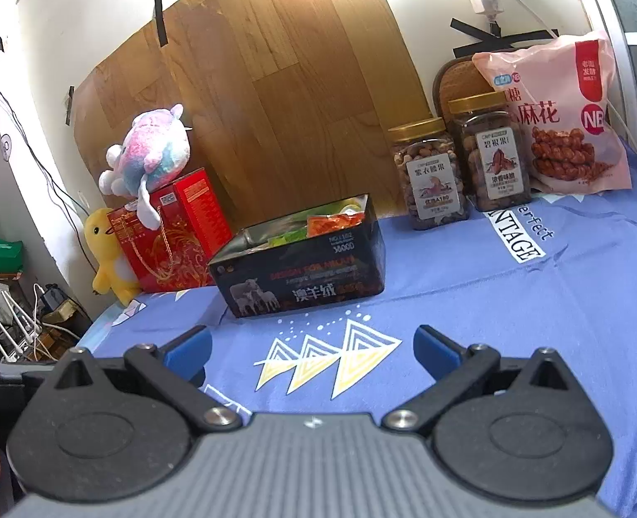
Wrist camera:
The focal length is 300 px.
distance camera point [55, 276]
58.8 centimeters
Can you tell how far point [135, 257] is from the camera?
52.1 centimeters
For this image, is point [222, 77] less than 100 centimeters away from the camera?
Yes
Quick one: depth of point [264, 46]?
40.7 centimeters
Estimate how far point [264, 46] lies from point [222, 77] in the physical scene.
9.3 centimeters
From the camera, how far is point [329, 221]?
36.3 centimeters
